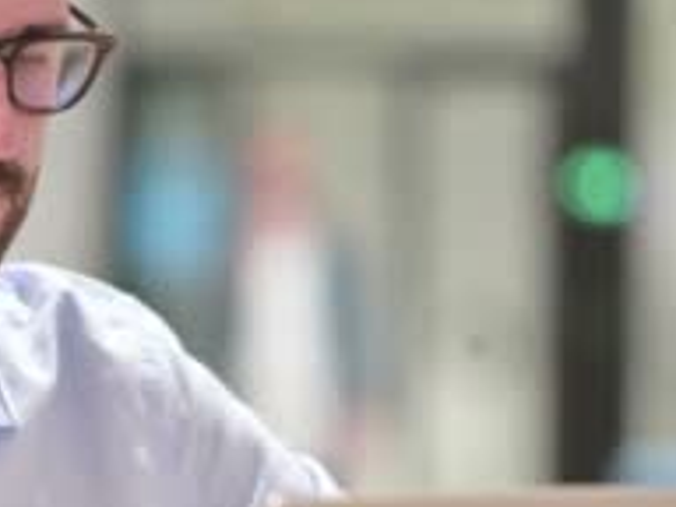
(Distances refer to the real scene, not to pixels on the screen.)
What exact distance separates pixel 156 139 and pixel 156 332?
10329 millimetres

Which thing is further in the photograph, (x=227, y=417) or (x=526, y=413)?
(x=526, y=413)

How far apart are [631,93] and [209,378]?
384 inches

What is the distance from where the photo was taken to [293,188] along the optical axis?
12.5 metres

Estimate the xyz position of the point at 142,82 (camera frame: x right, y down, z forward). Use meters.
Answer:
(-0.73, -0.64, 12.66)

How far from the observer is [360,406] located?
12.4 meters

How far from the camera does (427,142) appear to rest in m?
12.3

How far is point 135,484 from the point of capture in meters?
2.25

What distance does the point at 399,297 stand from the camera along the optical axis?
12403mm

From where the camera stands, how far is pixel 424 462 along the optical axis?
12.3 meters

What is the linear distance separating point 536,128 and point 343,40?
82 centimetres

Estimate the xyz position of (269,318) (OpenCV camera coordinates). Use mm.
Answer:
(-251, 239, 12459)

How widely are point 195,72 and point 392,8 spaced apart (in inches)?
31.4

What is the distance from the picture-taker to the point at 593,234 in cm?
1205

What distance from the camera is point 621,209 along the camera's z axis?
12.0 metres

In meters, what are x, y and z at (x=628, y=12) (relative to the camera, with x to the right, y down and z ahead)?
(1.02, -0.85, 12.11)

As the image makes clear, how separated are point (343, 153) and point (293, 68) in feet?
1.22

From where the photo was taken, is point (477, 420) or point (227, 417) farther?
point (477, 420)

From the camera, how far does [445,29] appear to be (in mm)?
12292

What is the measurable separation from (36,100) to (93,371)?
1.22ft

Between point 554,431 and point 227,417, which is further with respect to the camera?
point 554,431
